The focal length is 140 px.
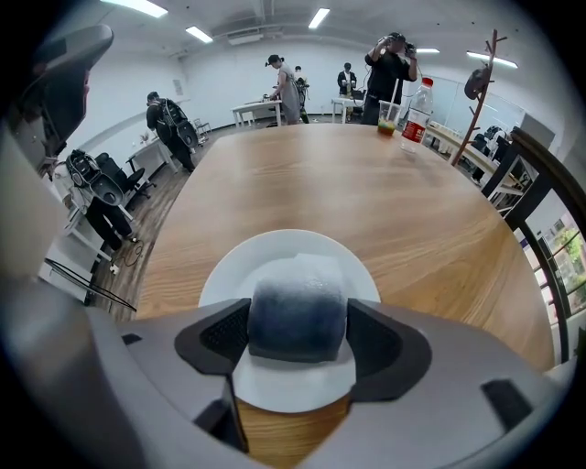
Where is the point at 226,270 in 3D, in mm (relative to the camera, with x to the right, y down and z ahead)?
(-66, 36, 122)

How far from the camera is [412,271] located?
12.3 centimetres

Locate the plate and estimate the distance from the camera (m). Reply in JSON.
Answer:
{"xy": [280, 253], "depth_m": 0.139}

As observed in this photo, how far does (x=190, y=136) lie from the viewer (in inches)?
66.44

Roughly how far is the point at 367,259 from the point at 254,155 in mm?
325

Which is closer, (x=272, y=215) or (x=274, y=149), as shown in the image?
(x=272, y=215)

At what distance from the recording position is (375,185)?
212mm

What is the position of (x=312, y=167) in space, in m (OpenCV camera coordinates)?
(0.033, -0.127, 0.252)

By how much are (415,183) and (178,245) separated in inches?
16.63

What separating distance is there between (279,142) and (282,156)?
0.10m

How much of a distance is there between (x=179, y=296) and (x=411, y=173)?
452 millimetres

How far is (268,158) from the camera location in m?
0.29

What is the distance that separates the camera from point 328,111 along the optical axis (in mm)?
4348

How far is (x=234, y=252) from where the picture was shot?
13.1 cm

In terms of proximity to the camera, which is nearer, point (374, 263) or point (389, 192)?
point (374, 263)

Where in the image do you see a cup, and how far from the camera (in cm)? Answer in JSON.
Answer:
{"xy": [389, 120], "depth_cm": 36.5}

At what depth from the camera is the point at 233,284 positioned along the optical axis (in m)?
0.12

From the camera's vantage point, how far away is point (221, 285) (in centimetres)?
11.5

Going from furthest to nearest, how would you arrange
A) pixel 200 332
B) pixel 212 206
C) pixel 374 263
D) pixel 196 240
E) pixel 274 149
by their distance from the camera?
1. pixel 274 149
2. pixel 212 206
3. pixel 196 240
4. pixel 374 263
5. pixel 200 332

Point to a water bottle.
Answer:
[417, 112]
